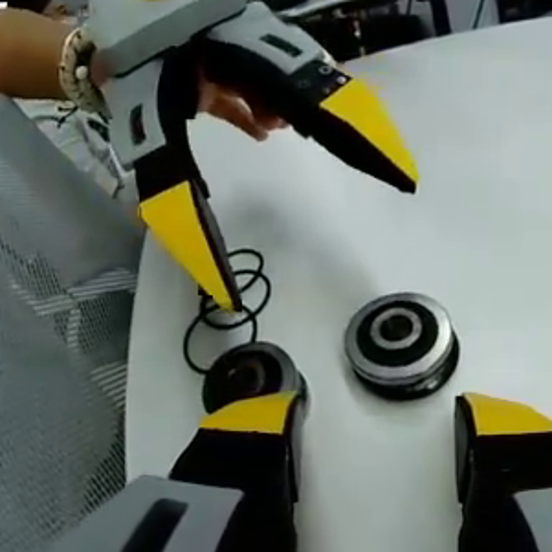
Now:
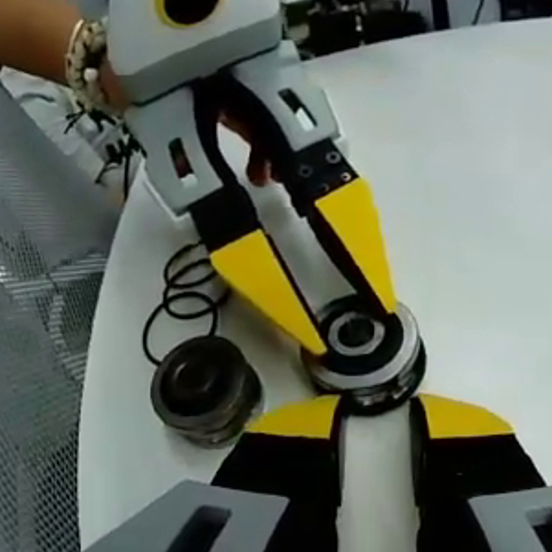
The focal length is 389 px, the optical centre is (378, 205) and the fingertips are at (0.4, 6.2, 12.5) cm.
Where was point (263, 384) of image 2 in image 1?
[307, 383]
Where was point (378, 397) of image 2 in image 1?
[421, 387]
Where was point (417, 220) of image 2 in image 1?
[441, 224]
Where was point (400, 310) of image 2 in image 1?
[434, 307]
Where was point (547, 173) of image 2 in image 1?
out of view
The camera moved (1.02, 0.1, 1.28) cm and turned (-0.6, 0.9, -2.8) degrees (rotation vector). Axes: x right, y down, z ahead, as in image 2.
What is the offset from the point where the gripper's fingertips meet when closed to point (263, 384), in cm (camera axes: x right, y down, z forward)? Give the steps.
In image 1: (307, 383)
Lens distortion: too large to triangulate
Estimated depth ≈ 13.7 cm
Right of the camera ≈ -4.6 cm
Down from the camera ≈ 7.0 cm
From the fingertips = (right, down, depth) - fingertips = (-4.6, 7.0, 13.7) - (0.4, 6.2, 12.5) = (-5.0, 0.8, 1.2) cm
Is that point where the fingertips would close? maybe
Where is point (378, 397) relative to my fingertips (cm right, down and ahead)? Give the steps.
In image 1: (421, 387)
Lens distortion: too large to triangulate
Estimated depth ≈ 11.7 cm
Right of the camera ≈ 0.0 cm
Down from the camera ≈ 6.3 cm
From the fingertips = (right, down, depth) - fingertips = (0.0, 6.3, 11.7) - (0.4, 6.2, 12.5) = (-0.4, 0.1, -0.8) cm
Is that point where the fingertips would close? yes
